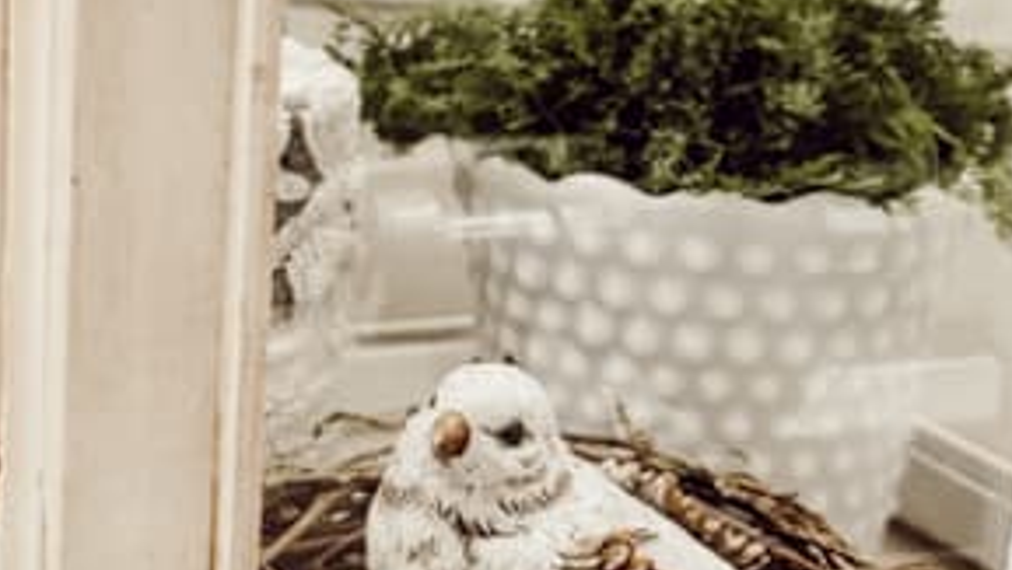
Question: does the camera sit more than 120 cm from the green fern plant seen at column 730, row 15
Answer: Nope.

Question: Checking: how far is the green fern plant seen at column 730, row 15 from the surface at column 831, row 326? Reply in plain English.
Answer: About 7.8 cm.

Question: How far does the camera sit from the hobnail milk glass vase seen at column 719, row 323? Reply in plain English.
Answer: Its depth is about 70.2 cm.

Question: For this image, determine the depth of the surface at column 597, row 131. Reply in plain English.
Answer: 69.1 cm or so.

